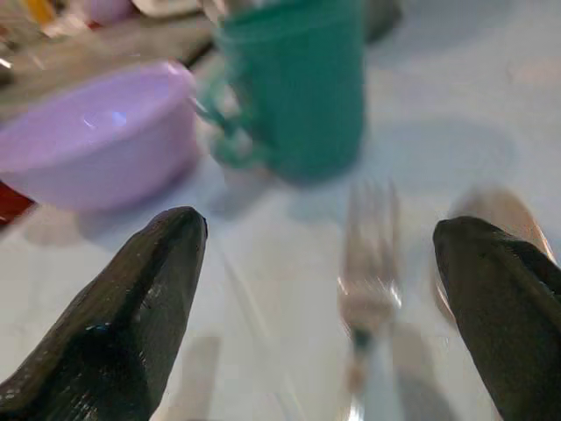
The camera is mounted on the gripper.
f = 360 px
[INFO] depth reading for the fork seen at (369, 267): 169 mm.
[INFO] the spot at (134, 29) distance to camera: 825 mm.
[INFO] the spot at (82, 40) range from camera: 870 mm.
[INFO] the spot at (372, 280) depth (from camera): 163 mm.
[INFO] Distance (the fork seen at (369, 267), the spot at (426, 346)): 44 mm.
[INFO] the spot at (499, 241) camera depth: 77 mm.
